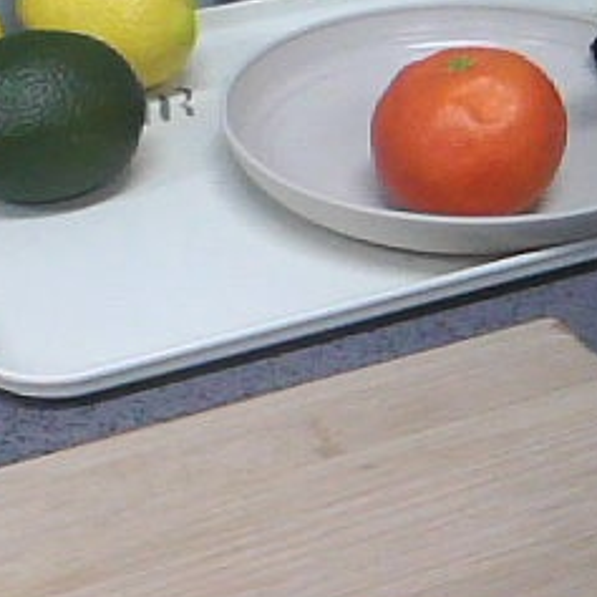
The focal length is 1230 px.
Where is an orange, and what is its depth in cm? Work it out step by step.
Location: (467, 129)
Endpoints: (371, 130), (565, 130)
Span in the image = 565 − 371 = 194 px
Physical span ≈ 6.8 cm
Depth = focal length × physical span ÷ span in the image = 1230 × 6.8 ÷ 194 = 43.1 cm
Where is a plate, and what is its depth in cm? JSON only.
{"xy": [298, 104], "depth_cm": 55.7}
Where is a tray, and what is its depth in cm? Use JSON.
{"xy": [182, 268], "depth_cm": 46.4}
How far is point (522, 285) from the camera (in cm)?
45.4
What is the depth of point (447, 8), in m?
0.584
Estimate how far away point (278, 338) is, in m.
0.419
